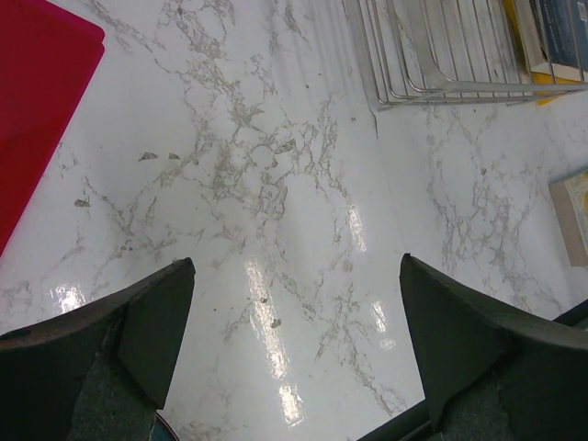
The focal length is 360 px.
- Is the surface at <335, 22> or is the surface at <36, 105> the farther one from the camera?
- The surface at <335, 22>
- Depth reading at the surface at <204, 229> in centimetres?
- 31.2 cm
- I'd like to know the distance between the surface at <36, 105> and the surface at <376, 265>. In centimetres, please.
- 33.2 cm
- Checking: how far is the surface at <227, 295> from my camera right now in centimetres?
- 31.5 cm
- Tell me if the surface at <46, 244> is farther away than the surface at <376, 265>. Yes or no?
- No
